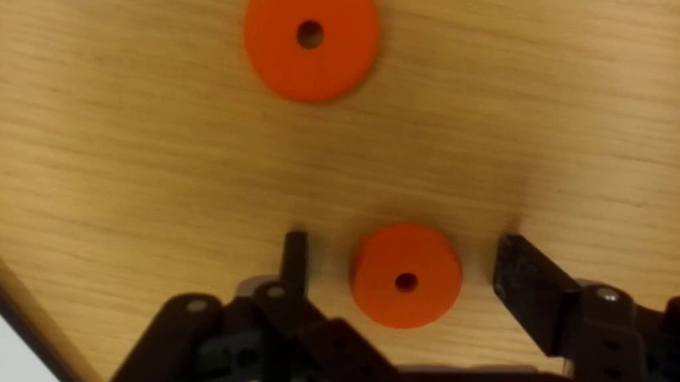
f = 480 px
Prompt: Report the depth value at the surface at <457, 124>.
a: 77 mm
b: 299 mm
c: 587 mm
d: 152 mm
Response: d

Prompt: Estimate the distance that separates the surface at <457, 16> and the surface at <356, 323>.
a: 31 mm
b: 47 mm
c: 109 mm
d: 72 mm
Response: c

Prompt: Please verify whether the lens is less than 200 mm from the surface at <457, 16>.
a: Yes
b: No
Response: a

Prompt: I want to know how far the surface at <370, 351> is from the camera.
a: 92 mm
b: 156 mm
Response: a

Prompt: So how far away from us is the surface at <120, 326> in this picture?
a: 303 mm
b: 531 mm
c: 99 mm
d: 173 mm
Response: d

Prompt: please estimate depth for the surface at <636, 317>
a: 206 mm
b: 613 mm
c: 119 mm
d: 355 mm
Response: c

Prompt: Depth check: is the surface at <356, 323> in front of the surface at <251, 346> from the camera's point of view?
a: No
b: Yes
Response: a

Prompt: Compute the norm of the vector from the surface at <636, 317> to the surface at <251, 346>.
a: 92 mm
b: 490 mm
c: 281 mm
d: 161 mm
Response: a

